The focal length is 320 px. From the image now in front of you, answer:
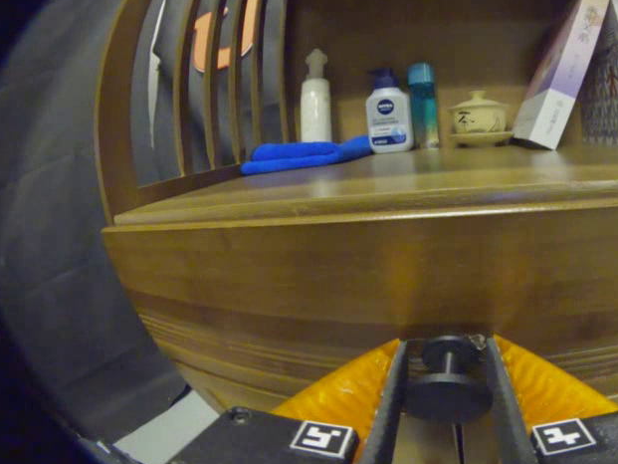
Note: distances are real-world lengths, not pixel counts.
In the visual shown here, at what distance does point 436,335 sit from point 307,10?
1.930 feet

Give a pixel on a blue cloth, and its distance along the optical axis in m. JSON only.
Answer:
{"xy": [300, 154], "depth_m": 0.364}

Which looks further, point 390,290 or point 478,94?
point 478,94

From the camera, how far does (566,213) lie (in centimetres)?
8.3

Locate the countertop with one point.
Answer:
(499, 176)

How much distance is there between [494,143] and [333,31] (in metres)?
0.344

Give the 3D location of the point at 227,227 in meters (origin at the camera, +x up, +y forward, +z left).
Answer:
(0.002, 0.159, 0.043)

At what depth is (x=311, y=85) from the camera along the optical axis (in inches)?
17.14

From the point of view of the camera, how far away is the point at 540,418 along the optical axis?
5.9 cm

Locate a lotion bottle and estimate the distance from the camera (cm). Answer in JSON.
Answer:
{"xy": [389, 117], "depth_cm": 39.8}

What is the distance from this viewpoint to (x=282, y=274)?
15.3 centimetres

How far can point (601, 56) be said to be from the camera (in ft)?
0.632

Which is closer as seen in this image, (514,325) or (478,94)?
(514,325)

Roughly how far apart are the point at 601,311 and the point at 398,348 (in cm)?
9.4

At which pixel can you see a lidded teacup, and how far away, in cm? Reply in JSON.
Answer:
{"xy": [479, 117], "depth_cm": 31.1}

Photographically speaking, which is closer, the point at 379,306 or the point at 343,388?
the point at 343,388

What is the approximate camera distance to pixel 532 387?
75 millimetres

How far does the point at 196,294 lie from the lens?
0.634 feet

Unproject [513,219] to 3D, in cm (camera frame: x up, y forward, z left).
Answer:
(0.5, 9.7, -7.2)

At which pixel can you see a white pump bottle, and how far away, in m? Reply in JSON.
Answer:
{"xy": [314, 97], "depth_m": 0.438}

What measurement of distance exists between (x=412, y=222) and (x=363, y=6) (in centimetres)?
49.4

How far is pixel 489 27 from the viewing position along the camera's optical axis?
12.52 inches
